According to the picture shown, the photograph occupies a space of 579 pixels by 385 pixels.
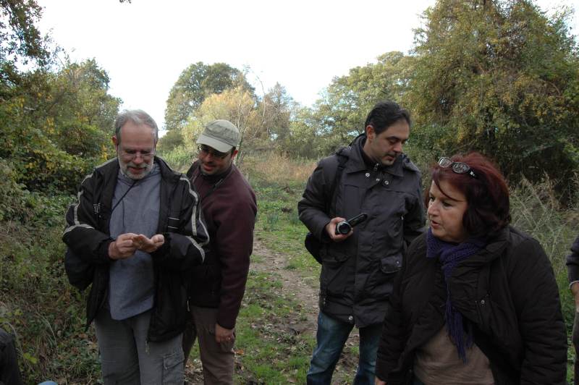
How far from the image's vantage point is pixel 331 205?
2.75m

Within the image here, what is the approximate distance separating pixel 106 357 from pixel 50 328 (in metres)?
1.47

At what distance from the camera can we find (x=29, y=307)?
355 centimetres

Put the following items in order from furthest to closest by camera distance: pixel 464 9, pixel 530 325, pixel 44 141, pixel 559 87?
pixel 464 9 > pixel 559 87 > pixel 44 141 > pixel 530 325

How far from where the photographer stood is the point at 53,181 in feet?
28.5

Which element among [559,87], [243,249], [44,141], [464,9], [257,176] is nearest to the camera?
[243,249]

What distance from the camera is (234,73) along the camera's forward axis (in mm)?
53656

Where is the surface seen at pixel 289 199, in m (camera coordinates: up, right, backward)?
(-0.26, -0.01, -15.74)

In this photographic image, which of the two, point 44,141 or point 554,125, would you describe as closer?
point 44,141

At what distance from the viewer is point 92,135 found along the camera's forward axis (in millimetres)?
11242

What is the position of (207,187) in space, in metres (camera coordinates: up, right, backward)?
(0.03, -0.53, -2.67)

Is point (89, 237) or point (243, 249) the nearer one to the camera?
point (89, 237)

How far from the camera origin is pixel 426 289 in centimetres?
182

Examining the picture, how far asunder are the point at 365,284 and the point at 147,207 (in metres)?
1.36

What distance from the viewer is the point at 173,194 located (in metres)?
2.36

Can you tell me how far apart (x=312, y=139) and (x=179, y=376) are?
101 ft

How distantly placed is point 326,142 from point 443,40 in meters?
19.2

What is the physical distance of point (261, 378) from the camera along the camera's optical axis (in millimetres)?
3947

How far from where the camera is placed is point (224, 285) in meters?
2.56

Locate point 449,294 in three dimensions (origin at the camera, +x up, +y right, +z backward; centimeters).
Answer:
(-42, 66, -171)

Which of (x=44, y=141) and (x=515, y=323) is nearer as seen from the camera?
(x=515, y=323)

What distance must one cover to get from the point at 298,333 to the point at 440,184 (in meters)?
3.73

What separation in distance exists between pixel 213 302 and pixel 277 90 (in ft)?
103
